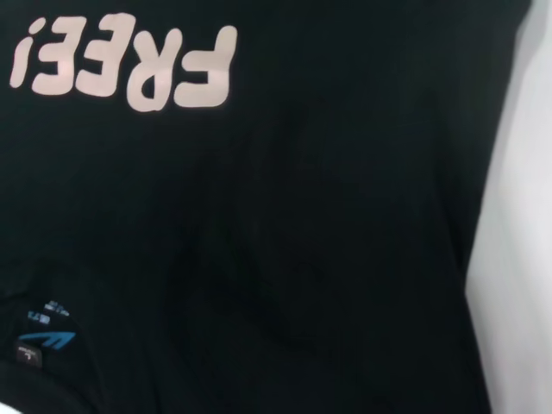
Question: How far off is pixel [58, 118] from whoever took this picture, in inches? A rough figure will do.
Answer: 13 inches

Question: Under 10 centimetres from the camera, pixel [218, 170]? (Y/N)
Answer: N

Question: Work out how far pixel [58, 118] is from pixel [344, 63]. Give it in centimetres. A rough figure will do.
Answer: 19 centimetres

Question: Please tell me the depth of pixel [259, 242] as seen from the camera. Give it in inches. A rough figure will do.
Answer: 10 inches

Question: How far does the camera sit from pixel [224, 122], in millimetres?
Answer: 284 millimetres

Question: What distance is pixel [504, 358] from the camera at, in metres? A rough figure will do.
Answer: 0.20 metres

